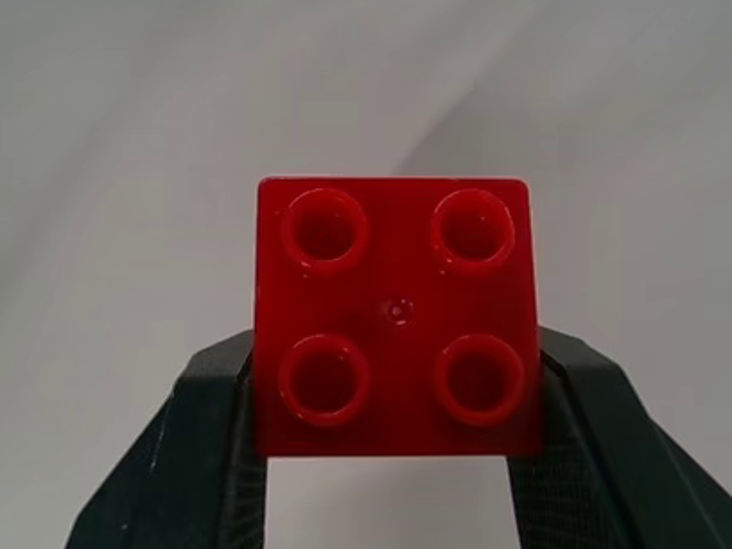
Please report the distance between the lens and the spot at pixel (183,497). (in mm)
It's roughly 63 mm from the lens.
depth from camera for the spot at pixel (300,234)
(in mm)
That's 83 mm.
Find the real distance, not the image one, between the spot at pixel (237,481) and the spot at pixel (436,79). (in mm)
Looks like 118 mm.
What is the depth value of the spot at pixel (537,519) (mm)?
About 81 mm.
